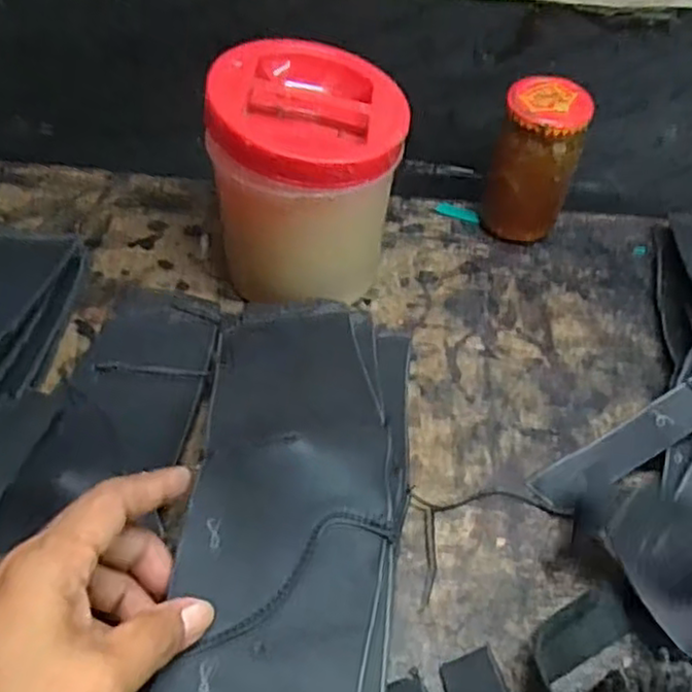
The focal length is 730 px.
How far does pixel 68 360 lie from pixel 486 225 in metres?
0.327

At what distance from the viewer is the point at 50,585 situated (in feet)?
0.767

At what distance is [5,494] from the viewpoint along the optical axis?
35.6 centimetres

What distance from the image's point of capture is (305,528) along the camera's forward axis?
305 millimetres

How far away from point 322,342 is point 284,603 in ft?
0.569

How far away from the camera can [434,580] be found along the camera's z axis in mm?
389

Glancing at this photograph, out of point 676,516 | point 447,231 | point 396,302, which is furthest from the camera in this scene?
point 447,231

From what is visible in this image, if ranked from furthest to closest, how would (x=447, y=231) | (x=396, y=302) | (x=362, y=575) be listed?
(x=447, y=231), (x=396, y=302), (x=362, y=575)

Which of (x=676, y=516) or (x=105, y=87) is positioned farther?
(x=105, y=87)

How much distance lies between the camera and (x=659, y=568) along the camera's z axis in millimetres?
265

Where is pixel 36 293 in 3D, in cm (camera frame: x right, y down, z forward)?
(-19.0, -3.2, 44.9)

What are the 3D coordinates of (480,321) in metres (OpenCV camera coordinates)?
(0.096, -0.017, 0.519)

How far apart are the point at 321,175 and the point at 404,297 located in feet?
0.467

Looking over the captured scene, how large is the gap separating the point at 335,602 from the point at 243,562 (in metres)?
0.041

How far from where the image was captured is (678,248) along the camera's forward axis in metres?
0.535

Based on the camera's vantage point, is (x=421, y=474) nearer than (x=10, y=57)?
Yes

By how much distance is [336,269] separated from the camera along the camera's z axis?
0.484 m

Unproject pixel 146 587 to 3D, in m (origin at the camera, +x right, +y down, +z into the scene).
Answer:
(-0.082, 0.099, 0.299)

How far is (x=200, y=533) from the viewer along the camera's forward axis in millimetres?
303

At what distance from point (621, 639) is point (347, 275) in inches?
10.66

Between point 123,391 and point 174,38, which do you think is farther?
point 174,38

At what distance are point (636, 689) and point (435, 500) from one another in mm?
138

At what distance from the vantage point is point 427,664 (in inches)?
14.13
